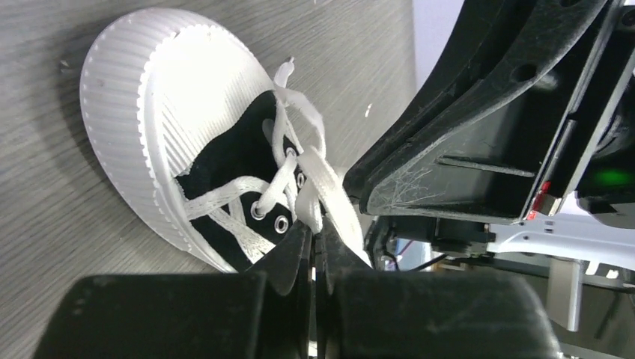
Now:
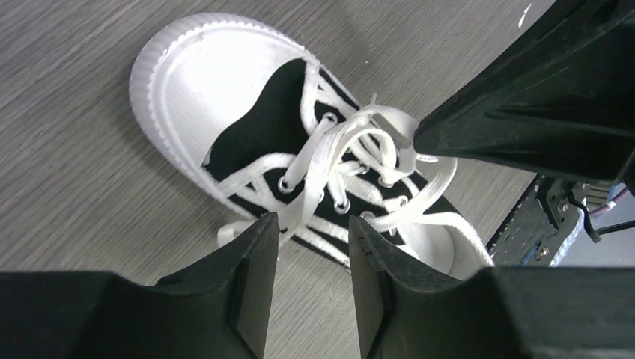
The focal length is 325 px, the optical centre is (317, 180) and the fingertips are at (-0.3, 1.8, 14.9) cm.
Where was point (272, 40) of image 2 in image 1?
[255, 64]
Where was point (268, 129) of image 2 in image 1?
[244, 151]
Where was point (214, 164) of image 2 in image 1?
[192, 177]
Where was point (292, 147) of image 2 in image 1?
[261, 174]
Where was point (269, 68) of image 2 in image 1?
[254, 92]
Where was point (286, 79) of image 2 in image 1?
[260, 106]
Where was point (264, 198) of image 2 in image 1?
[236, 223]
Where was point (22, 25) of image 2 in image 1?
out of view
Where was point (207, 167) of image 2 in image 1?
[182, 179]
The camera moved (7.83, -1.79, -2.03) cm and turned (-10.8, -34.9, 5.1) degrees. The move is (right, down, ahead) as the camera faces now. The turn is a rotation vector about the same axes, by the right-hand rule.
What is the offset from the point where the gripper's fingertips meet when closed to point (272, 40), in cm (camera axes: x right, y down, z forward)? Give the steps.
Match in image 1: (255, 64)
Lens distortion: small
Without the rotation = (255, 64) rotated by (10.8, 34.9, -5.1) degrees = (451, -26)
Disparity in x = 451 − 272 = 179 px
Pixels from centre = 451 − 317 = 134 px
Depth = (focal length × move right − pixels from centre × move ahead) / disparity = (325 × 7.83 − 134 × (-2.03)) / 179 = (2544.75 − (-272.02)) / 179 = 2816.77 / 179 = 15.7 cm
Right of the camera = (x − centre x) × depth / focal length = (272 − 317) × 15.7 / 325 = -2.2 cm
Down from the camera = (y − centre y) × depth / focal length = (40 − 180) × 15.7 / 325 = -6.8 cm
From the fingertips = (right, down, depth) − fingertips = (-2.2, -6.8, 15.7) − (-0.3, 1.8, 14.9) = (-1.9, -8.6, 0.8) cm
Between the fingers? no
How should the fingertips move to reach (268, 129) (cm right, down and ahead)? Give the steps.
Match in image 1: (244, 151)
Lens distortion: small
Without the rotation = (244, 151) rotated by (10.8, 34.9, -5.1) degrees = (446, 80)
Disparity in x = 446 − 268 = 178 px
Pixels from centre = 446 − 317 = 129 px
Depth = (focal length × move right − pixels from centre × move ahead) / disparity = (325 × 7.83 − 129 × (-2.03)) / 178 = (2544.75 − (-261.87)) / 178 = 2806.62 / 178 = 15.8 cm
Right of the camera = (x − centre x) × depth / focal length = (268 − 317) × 15.8 / 325 = -2.4 cm
Down from the camera = (y − centre y) × depth / focal length = (129 − 180) × 15.8 / 325 = -2.5 cm
From the fingertips = (right, down, depth) − fingertips = (-2.4, -2.5, 15.8) − (-0.3, 1.8, 14.9) = (-2.1, -4.3, 0.9) cm
Between the fingers? no
